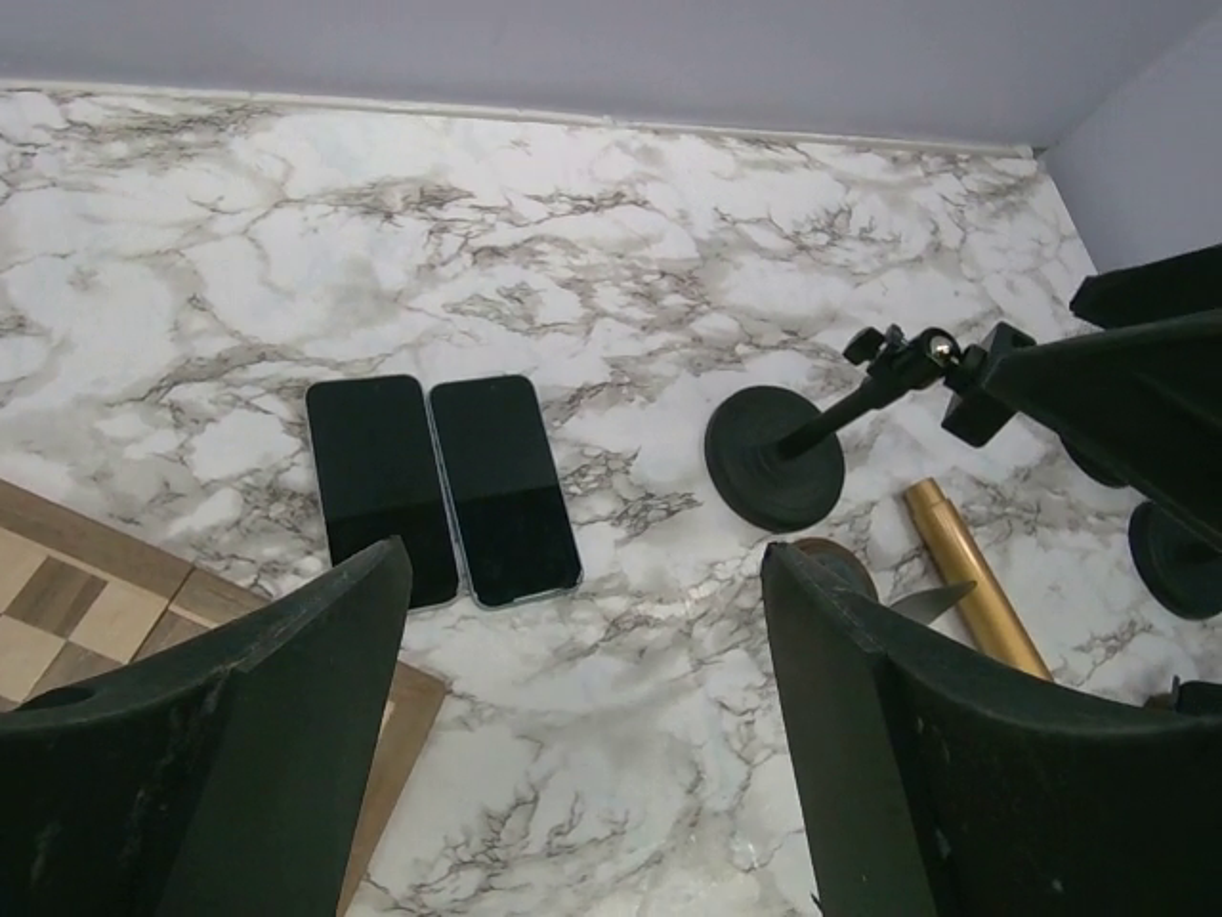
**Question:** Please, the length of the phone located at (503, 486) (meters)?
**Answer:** 0.145 m.

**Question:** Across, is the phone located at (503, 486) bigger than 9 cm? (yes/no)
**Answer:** No.

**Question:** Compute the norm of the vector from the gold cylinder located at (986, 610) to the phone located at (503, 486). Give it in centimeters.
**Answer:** 36.3 cm.

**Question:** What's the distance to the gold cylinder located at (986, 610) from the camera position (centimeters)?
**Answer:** 54.6 cm.

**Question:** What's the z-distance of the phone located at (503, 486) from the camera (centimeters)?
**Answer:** 46.8 cm.

